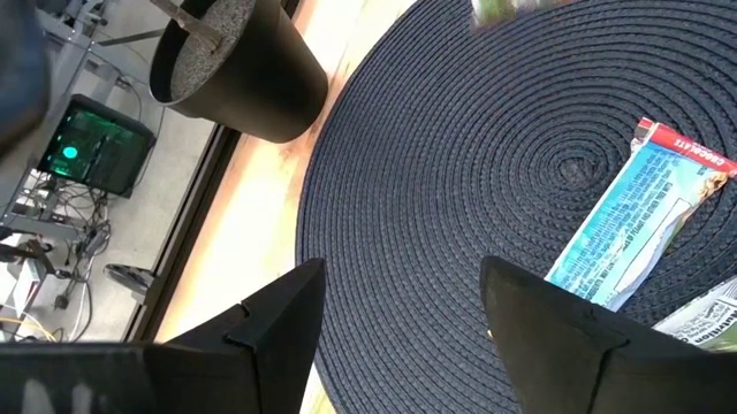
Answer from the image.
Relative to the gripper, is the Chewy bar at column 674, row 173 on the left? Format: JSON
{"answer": false}

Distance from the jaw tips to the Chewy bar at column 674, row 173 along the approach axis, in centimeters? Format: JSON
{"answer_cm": 5.6}

